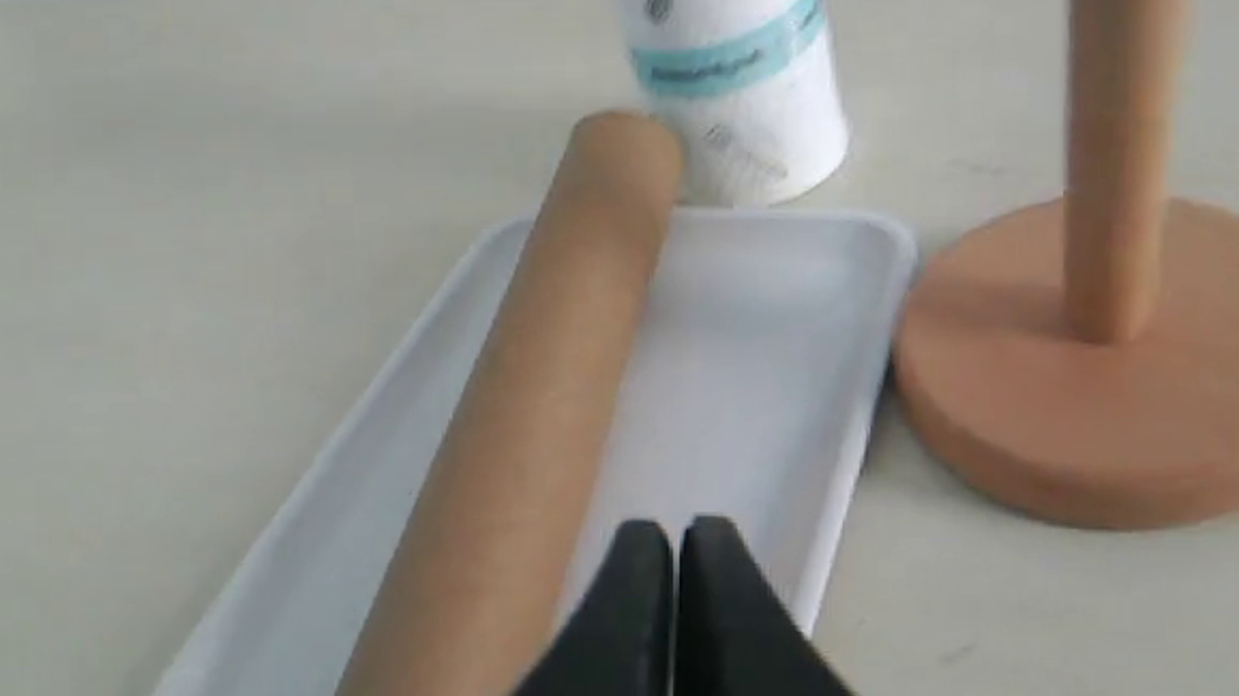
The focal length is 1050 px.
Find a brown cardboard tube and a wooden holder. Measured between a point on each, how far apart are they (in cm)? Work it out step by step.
Brown cardboard tube: pixel (464, 609), depth ≈ 27.8 cm
Wooden holder: pixel (1122, 356), depth ≈ 31.4 cm
Offset in the image plane ≈ 19.8 cm
Depth offset = 31.4 - 27.8 = 3.6 cm
Straight-line distance = sqrt(offset in the image plane^2 + depth offset^2) = sqrt(19.8^2 + 3.6^2) = 20.1 cm
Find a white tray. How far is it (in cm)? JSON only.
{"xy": [751, 388], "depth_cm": 37.1}
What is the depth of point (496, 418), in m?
0.32
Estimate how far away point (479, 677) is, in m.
0.27
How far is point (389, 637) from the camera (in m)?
0.28
